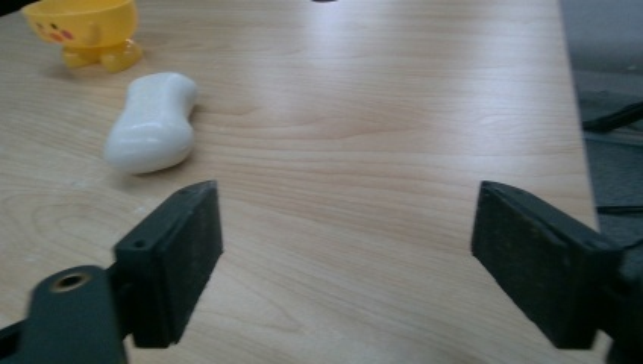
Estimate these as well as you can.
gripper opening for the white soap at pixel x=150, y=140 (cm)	5
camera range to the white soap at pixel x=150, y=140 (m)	0.18
